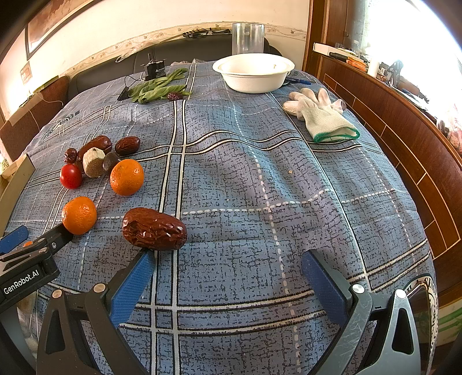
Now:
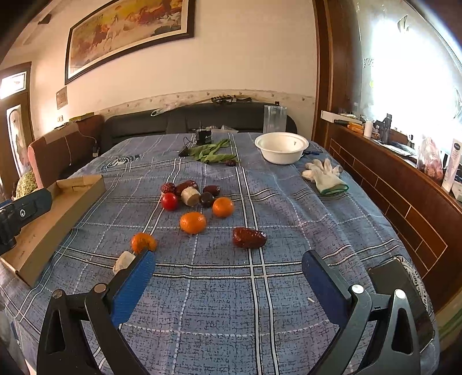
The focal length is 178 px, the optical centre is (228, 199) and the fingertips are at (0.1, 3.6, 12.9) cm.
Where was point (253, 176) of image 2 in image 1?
[195, 111]
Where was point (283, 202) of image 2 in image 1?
[238, 156]
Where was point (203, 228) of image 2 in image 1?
[91, 222]
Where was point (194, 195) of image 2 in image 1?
[93, 161]
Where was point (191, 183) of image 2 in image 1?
[99, 141]
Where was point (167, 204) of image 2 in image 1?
[65, 181]
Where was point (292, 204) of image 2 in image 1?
[257, 162]
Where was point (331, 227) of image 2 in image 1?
[330, 222]
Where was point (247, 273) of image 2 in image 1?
[144, 320]
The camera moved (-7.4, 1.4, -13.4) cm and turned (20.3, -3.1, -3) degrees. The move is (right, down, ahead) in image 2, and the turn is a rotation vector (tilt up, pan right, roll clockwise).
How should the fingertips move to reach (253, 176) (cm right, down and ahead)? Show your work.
Same point in image 1: (195, 111)
Lens distortion: noticeable, but triangulation still works here
Without the rotation = (195, 111) rotated by (-20.3, 3.1, 3) degrees = (210, 179)
Parallax in x = 210 - 253 = -43 px
Pixels from centre = 210 - 228 = -18 px
Depth = (focal length * move right - pixels from centre * move ahead) / parallax = (178 * (-7.4) - (-18) * (-13.4)) / (-43) = (-1317.2 - 241.2) / (-43) = -1558.4 / (-43) = 36.2 cm
Right of the camera = (x - centre x) * depth / focal length = (253 - 228) * 36.2 / 178 = 5.1 cm
Down from the camera = (y - centre y) * depth / focal length = (176 - 199) * 36.2 / 178 = -4.7 cm
Offset = (right, down, depth) - fingertips = (5.1, -4.7, 36.2) - (0.1, 3.6, 12.9) = (5.0, -8.3, 23.3) cm
Would the fingertips close on that exact spot? no
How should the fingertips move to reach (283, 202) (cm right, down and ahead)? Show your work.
Same point in image 1: (238, 156)
Lens distortion: small
Without the rotation = (238, 156) rotated by (-20.3, 3.1, 3) degrees = (248, 221)
Parallax in x = 248 - 283 = -35 px
Pixels from centre = 248 - 228 = 20 px
Depth = (focal length * move right - pixels from centre * move ahead) / parallax = (178 * (-7.4) - 20 * (-13.4)) / (-35) = (-1317.2 - (-268)) / (-35) = -1049.2 / (-35) = 30.0 cm
Right of the camera ~ 9.6 cm
Down from the camera ~ 0.5 cm
Offset = (right, down, depth) - fingertips = (9.6, 0.5, 30.0) - (0.1, 3.6, 12.9) = (9.5, -3.1, 17.1) cm
Would the fingertips close on that exact spot? no
